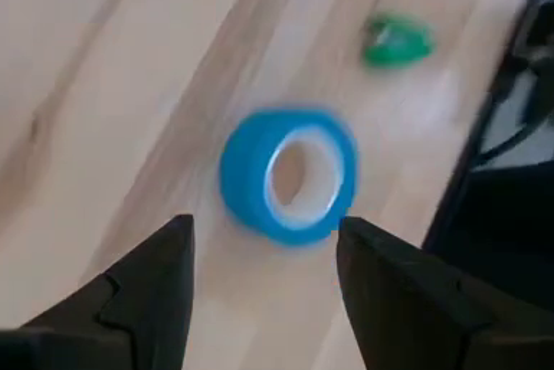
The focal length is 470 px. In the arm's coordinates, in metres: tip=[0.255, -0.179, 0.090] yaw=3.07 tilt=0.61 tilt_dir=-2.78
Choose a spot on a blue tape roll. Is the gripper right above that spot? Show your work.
Blue tape roll: pixel (291, 174)
Spot straight below the gripper: (118, 175)
Error right in the image ≈ 0.084 m
Error up in the image ≈ -0.005 m
Image right, in the arm's axes = (cos(yaw), sin(yaw)) = (cos(3.07), sin(3.07)) = (-0.997, 0.072)
Image up, in the arm's axes = (-sin(yaw), cos(yaw)) = (-0.072, -0.997)
Move = error right × image right + error up × image up = 0.084 × (-0.997, 0.072) + (-0.005) × (-0.072, -0.997) = (-0.083, 0.011) m
Target = tip + move = (0.255, -0.179) + (-0.083, 0.011) = (0.172, -0.168) m
Length of the move = √((-0.083)² + 0.011²) = 0.084 m
Lined up (within 0.02 m)? 0.084 ≥ 0.02, so no
